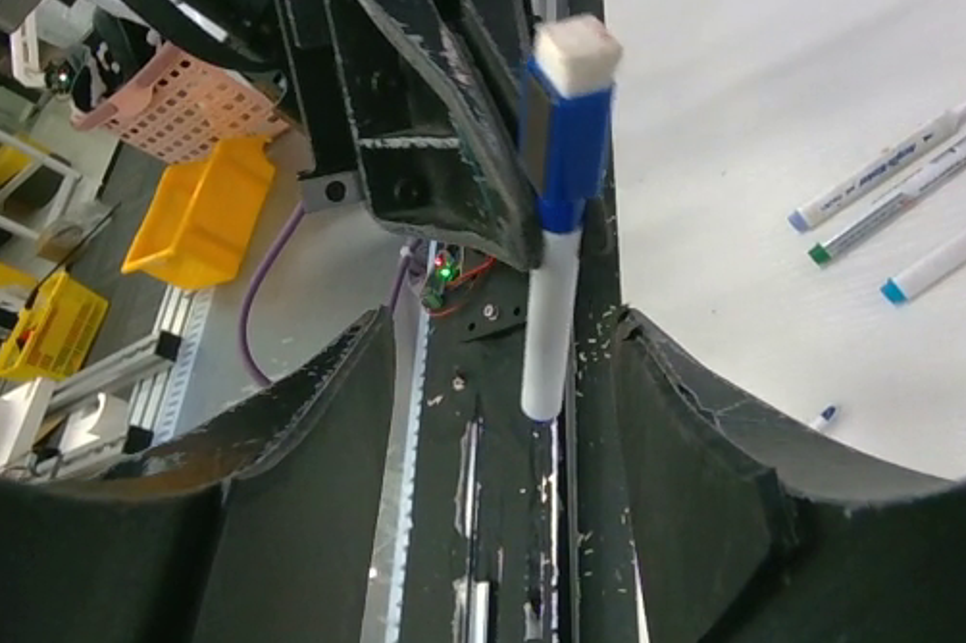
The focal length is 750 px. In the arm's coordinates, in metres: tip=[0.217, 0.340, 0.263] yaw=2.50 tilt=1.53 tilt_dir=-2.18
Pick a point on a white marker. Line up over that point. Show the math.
White marker: pixel (545, 328)
Spot straight below the gripper: (869, 558)
Gap right in the image: about 0.001 m
Gap up in the image: about 0.003 m
Image right, in the arm's axes = (cos(yaw), sin(yaw)) = (cos(2.50), sin(2.50)) = (-0.801, 0.598)
Image up, in the arm's axes = (-sin(yaw), cos(yaw)) = (-0.598, -0.801)
Move = gap right * image right + gap up * image up = 0.001 * (-0.801, 0.598) + 0.003 * (-0.598, -0.801) = (-0.003, -0.002) m
New position = tip + move = (0.217, 0.340) + (-0.003, -0.002) = (0.214, 0.338) m
Length of the move = sqrt((-0.003)^2 + (-0.002)^2) = 0.004 m
Lined up to begin with (within 0.02 m)? 0.004 < 0.02, so yes
